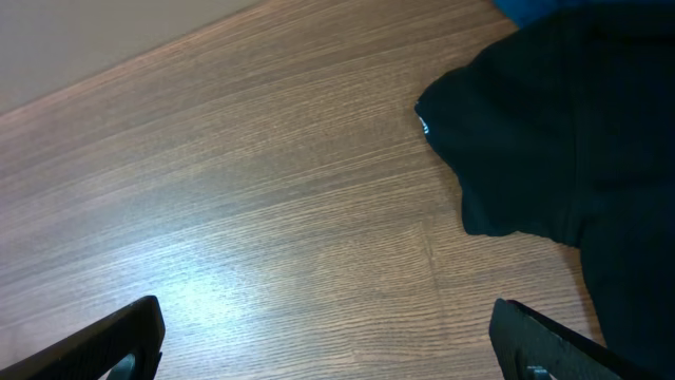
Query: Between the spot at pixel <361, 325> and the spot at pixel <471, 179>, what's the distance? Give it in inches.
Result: 5.8
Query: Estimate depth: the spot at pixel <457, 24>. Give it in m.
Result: 0.317
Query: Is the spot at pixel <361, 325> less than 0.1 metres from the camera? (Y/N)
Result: N
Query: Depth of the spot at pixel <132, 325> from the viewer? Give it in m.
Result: 0.080
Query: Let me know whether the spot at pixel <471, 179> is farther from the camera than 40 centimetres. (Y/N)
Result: N
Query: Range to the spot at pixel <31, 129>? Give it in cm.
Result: 43.1
